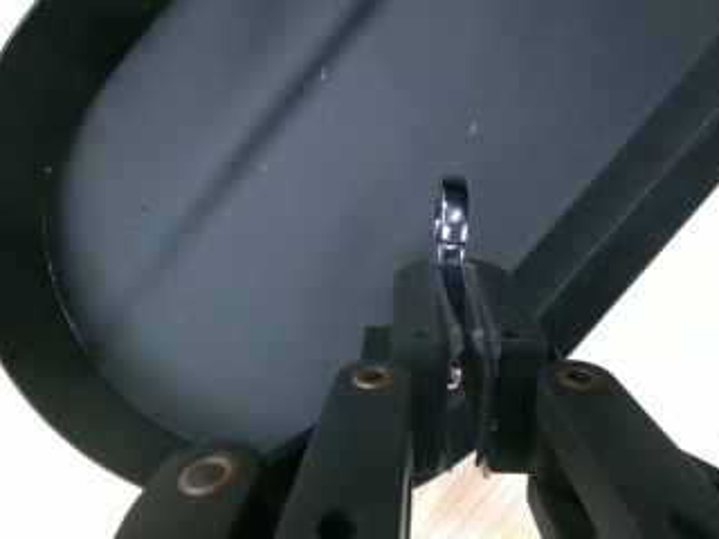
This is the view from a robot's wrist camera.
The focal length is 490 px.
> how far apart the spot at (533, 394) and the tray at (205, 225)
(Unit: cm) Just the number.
11.1
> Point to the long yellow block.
not in this picture
